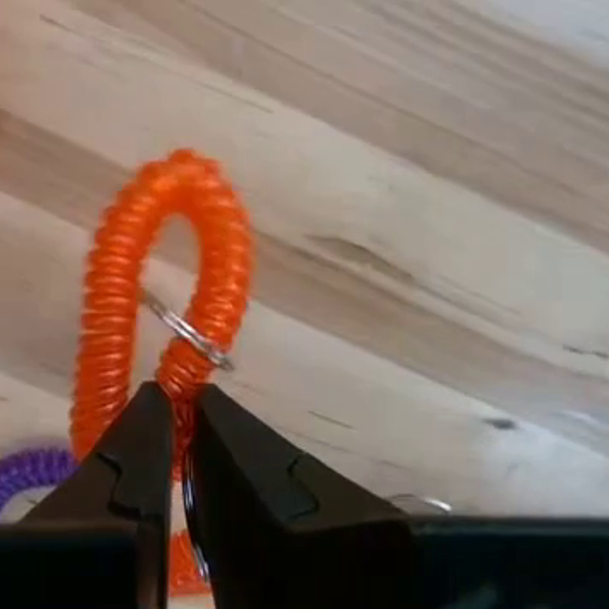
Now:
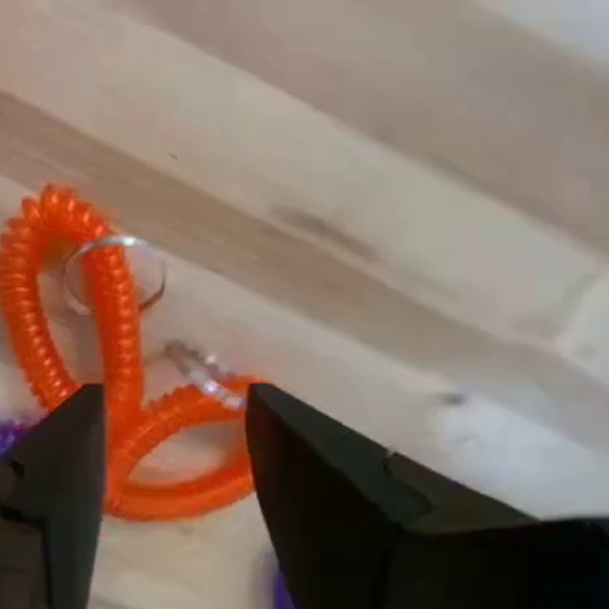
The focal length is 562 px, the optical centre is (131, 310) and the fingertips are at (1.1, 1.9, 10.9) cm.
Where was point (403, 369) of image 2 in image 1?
[448, 393]
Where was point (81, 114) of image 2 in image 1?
[121, 149]
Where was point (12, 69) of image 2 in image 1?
[54, 108]
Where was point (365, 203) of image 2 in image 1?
[403, 228]
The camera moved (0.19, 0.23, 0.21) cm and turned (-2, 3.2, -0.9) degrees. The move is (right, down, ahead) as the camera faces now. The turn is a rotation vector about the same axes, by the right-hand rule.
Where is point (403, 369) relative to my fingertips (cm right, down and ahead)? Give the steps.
Match in image 1: (448, 393)
Lens distortion: small
Without the rotation = (448, 393) rotated by (2, -3.2, 0.9) degrees = (405, 375)
Parallax in y = 375 - 369 = 6 px, too small to triangulate
Depth by eye ~ 14.7 cm
Right of the camera = (x - centre x) * depth / focal length = (403 - 131) * 14.7 / 562 = 7.1 cm
Down from the camera = (y - centre y) * depth / focal length = (369 - 310) * 14.7 / 562 = 1.5 cm
Offset = (right, down, depth) - fingertips = (7.1, 1.5, 14.7) - (1.1, 1.9, 10.9) = (6.0, -0.4, 3.8) cm
Between the fingers? no
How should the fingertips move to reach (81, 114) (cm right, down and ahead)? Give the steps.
Match in image 1: (121, 149)
Lens distortion: small
Without the rotation = (121, 149) rotated by (2, -3.2, 0.9) degrees = (92, 127)
Parallax in y = 127 - 114 = 13 px
Pixels from centre = 127 - 310 = -183 px
Depth = (focal length * move down - pixels from centre * move ahead) / parallax = (562 * 0.23 - (-183) * 0.21) / 13 = (129.26 - (-38.43)) / 13 = 167.69 / 13 = 12.9 cm
Right of the camera = (x - centre x) * depth / focal length = (81 - 131) * 12.9 / 562 = -1.1 cm
Down from the camera = (y - centre y) * depth / focal length = (114 - 310) * 12.9 / 562 = -4.5 cm
Offset = (right, down, depth) - fingertips = (-1.1, -4.5, 12.9) - (1.1, 1.9, 10.9) = (-2.2, -6.4, 2.0) cm
Between the fingers? no
